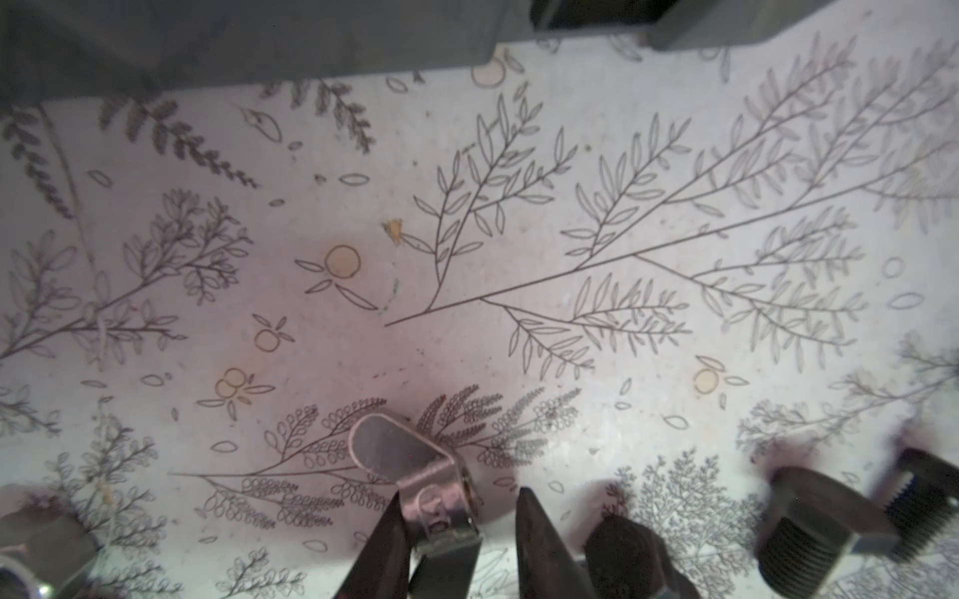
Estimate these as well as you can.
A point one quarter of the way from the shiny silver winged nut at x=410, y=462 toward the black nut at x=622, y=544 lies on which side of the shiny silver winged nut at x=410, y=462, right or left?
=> right
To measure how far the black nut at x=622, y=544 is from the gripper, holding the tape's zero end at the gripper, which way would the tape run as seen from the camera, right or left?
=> right
